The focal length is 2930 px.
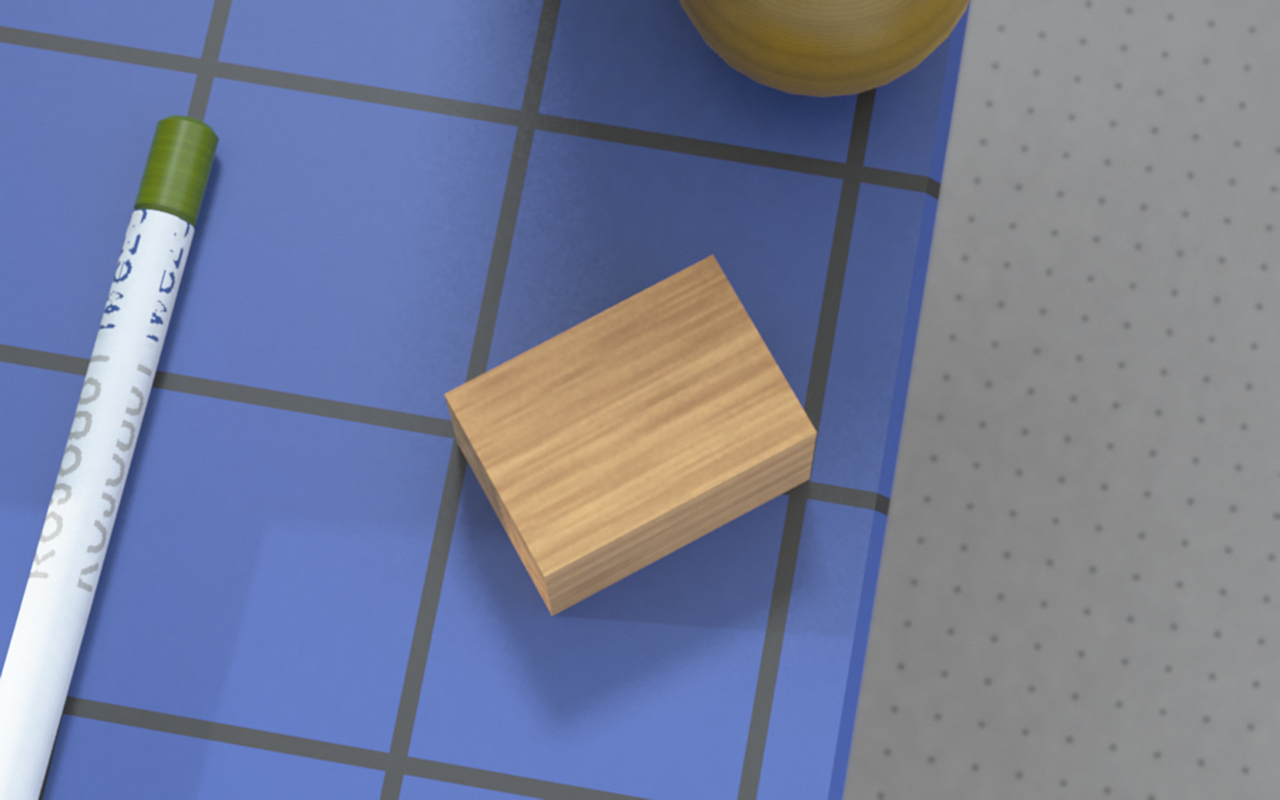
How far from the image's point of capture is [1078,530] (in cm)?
132.6

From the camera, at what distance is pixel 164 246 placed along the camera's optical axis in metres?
0.400

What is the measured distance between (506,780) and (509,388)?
0.172ft

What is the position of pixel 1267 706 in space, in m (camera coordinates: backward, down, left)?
(-1.302, 0.136, -0.279)

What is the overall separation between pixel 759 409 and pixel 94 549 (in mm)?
91

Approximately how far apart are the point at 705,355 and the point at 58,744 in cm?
10.1

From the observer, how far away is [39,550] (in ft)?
1.279

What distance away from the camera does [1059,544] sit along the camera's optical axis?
1325mm

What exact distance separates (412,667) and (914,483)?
954 mm

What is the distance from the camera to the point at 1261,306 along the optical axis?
135.5cm

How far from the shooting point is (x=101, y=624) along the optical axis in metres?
0.394

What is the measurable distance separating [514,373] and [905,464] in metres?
0.968

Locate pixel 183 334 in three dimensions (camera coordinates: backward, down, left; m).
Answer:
(-0.406, -0.009, 0.063)

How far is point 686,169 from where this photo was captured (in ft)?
1.350

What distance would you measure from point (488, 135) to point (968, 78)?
999mm

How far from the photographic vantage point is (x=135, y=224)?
0.402 metres

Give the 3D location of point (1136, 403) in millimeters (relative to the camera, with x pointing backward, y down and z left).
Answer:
(-1343, 2, -227)

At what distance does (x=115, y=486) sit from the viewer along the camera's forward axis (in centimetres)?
39.3
